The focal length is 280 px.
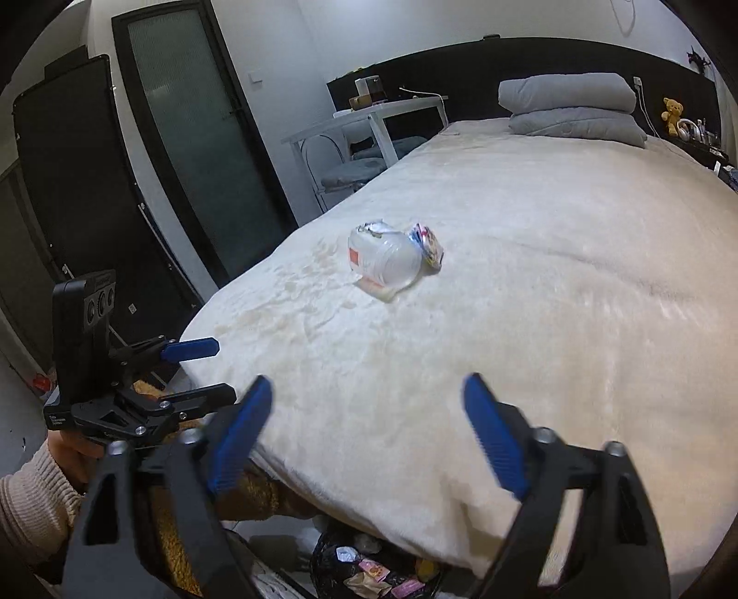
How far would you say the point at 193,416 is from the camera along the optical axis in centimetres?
14.3

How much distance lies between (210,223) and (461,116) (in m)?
1.723

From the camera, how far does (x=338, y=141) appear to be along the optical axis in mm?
1672

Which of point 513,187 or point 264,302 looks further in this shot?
point 513,187

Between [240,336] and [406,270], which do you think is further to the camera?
[240,336]

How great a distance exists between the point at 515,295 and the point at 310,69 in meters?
2.366

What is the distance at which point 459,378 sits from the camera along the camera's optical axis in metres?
0.226

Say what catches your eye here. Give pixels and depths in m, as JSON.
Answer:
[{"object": "shiny foil wrapper", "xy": [428, 249], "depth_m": 0.325}]

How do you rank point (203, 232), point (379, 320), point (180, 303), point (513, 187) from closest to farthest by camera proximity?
point (379, 320) < point (513, 187) < point (180, 303) < point (203, 232)

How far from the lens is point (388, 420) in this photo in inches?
8.58

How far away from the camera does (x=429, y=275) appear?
339 mm

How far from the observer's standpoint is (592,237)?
0.284 m

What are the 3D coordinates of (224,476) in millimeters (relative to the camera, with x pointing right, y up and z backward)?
(-42, -51, -66)

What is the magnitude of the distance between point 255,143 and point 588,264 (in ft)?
5.943

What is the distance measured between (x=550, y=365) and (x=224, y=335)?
15.70 inches

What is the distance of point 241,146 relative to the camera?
55.33 inches

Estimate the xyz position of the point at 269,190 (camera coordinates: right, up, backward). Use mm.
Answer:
(-619, 740, -1643)

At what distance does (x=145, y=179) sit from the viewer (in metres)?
0.986
